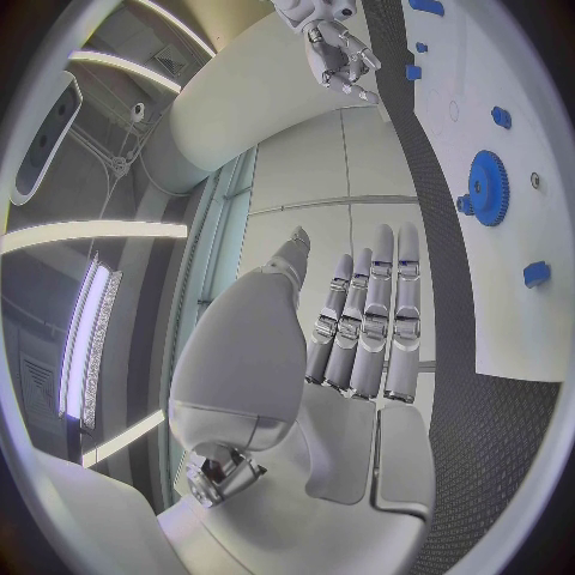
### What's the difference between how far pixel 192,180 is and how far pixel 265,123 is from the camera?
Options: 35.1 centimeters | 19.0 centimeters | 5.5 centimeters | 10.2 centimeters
35.1 centimeters

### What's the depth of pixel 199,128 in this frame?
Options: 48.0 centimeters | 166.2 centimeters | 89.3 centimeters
89.3 centimeters

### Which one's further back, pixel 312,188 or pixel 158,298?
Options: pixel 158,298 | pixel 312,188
pixel 158,298

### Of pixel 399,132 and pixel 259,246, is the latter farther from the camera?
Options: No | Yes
Yes

